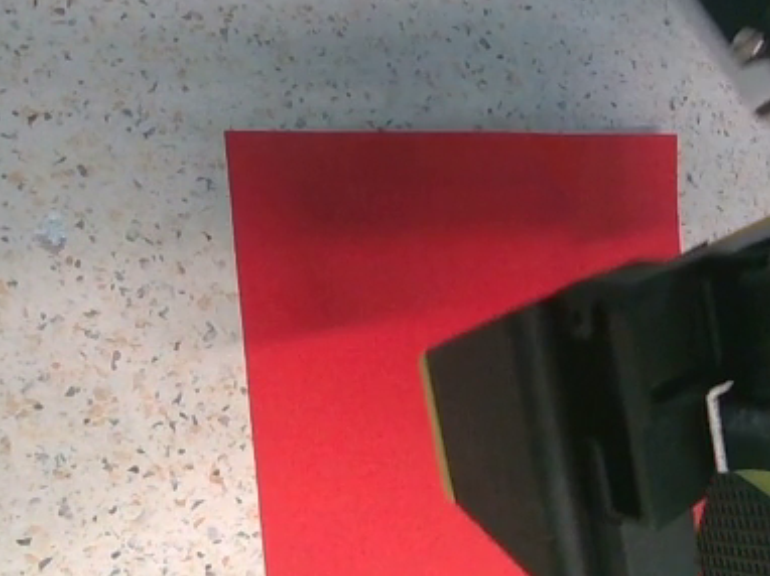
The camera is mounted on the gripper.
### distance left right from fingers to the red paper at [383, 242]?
Right: 1.8 cm.

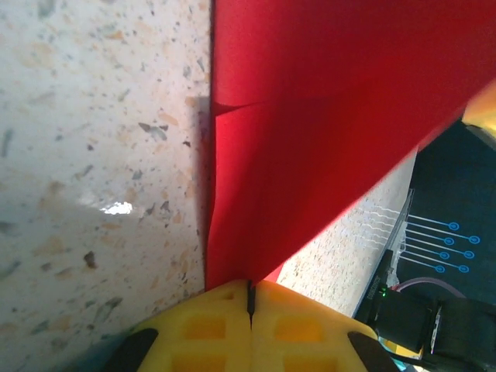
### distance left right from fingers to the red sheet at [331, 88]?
Right: 1.9 cm.

